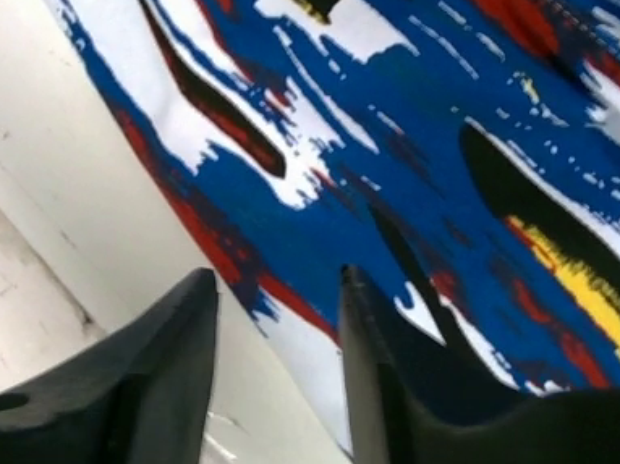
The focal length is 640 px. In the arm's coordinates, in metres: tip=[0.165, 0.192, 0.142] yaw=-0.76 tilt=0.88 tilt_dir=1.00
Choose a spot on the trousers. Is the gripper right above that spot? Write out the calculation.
Trousers: at (428, 47)
Spot straight below the gripper: (348, 242)
Error right in the picture ≈ 0.032 m
Error up in the picture ≈ 0.074 m
Picture right, in the arm's axes = (cos(yaw), sin(yaw)) = (cos(-0.76), sin(-0.76)) = (0.725, -0.689)
Picture up, in the arm's axes = (-sin(yaw), cos(yaw)) = (0.689, 0.725)
Move = error right × picture right + error up × picture up = 0.032 × (0.725, -0.689) + 0.074 × (0.689, 0.725) = (0.074, 0.032) m
Target = tip + move = (0.165, 0.192) + (0.074, 0.032) = (0.239, 0.224) m
Length of the move = √(0.074² + 0.032²) = 0.081 m
Lined up (within 0.02 m)? 0.081 ≥ 0.02, so no
